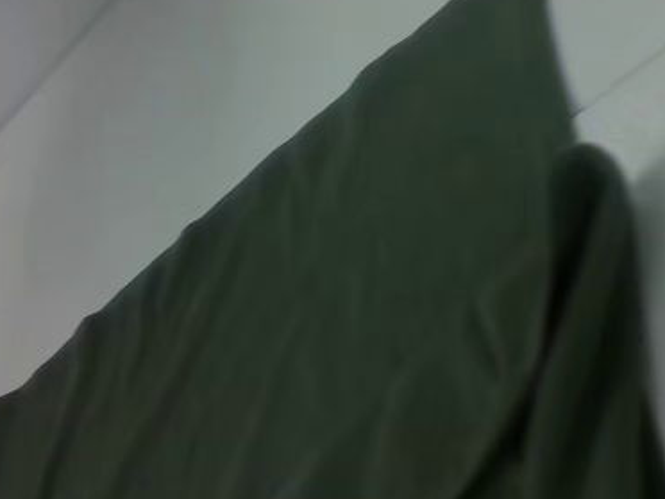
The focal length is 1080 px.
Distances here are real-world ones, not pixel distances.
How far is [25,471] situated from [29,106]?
578 millimetres

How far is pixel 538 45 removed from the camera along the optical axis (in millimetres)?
467

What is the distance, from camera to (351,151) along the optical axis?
0.560 metres

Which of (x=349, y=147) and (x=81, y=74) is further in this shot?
(x=81, y=74)

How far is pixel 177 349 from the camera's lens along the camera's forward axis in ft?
2.024

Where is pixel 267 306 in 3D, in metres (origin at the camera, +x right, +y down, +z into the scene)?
(-0.033, 0.029, 0.556)

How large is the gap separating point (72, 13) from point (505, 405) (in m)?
0.874

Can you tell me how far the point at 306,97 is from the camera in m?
0.641

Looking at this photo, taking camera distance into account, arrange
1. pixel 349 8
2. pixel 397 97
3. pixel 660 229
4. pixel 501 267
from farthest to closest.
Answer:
1. pixel 349 8
2. pixel 397 97
3. pixel 501 267
4. pixel 660 229

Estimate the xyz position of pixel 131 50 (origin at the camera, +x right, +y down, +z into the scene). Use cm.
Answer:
(-18.1, -17.9, 98.5)

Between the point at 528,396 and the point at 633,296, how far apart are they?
0.047 meters

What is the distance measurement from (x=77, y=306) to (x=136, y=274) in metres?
0.086

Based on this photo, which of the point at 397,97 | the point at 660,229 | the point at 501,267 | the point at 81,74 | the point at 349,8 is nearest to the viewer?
the point at 660,229

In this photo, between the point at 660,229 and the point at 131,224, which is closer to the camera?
the point at 660,229

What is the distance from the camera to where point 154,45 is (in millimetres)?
939

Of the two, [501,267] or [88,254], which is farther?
[88,254]

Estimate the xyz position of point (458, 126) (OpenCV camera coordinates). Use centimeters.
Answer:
(5.7, -5.6, 48.9)

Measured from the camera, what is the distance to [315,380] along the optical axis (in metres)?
0.485

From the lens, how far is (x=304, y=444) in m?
0.467

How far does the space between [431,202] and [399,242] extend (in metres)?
0.023

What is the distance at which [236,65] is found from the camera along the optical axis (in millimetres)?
759

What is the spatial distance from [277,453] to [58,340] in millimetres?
347

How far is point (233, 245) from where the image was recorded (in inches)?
24.42
